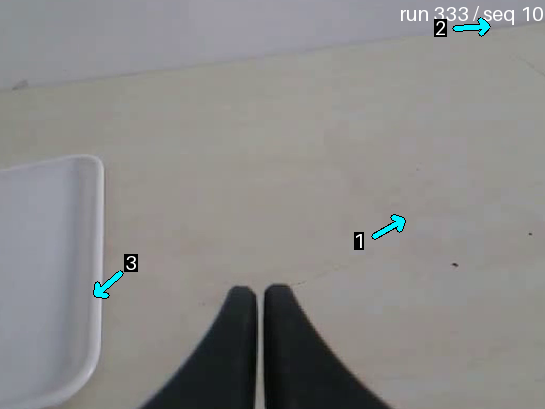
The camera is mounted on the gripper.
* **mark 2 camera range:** 65.4 cm
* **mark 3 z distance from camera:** 34.8 cm
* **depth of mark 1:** 38.2 cm
